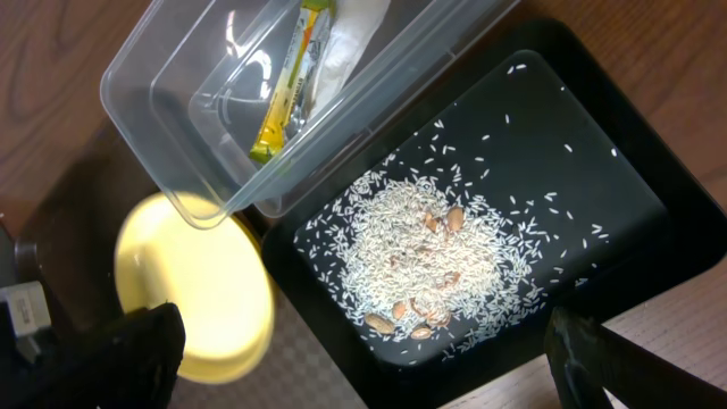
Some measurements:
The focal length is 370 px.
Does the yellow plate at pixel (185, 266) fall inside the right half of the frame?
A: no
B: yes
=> A: no
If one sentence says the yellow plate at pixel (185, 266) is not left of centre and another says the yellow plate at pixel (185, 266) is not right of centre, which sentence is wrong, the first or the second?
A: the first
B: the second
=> A: the first
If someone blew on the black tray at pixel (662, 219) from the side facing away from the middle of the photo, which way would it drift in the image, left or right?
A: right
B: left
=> B: left
